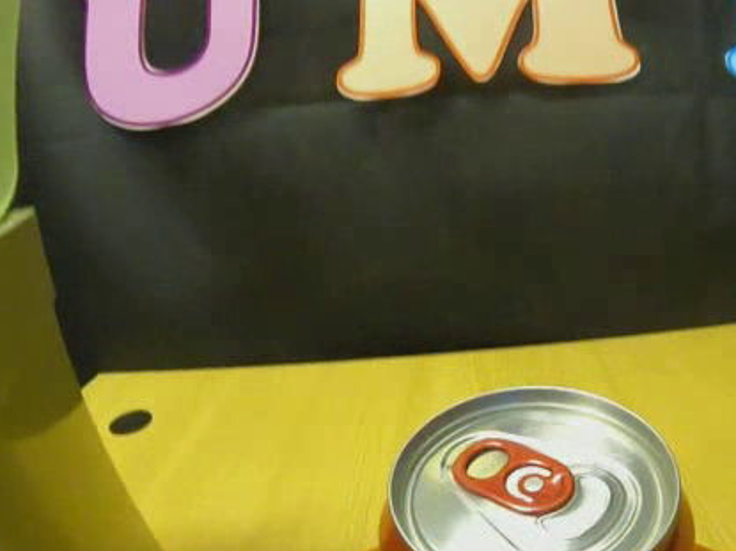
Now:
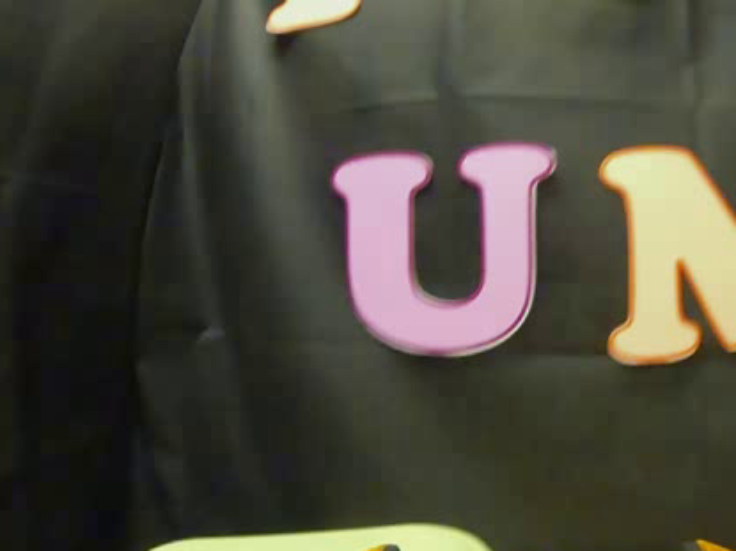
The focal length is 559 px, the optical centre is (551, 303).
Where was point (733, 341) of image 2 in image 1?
[479, 71]
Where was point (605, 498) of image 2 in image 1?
[355, 271]
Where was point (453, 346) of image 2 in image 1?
[179, 114]
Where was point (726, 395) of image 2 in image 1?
[479, 137]
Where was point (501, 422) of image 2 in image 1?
[234, 195]
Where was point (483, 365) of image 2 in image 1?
[212, 131]
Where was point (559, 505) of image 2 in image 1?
[307, 285]
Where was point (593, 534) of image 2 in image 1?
[349, 316]
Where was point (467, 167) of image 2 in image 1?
out of view
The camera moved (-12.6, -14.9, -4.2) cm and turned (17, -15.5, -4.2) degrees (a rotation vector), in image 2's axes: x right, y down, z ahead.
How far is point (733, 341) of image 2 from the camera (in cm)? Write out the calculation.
Match in image 1: (479, 71)
Lens distortion: too large to triangulate
Depth by eye ≈ 65.8 cm
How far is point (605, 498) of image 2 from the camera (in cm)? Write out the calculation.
Match in image 1: (355, 271)
Lens distortion: too large to triangulate
Depth by eye ≈ 67.6 cm
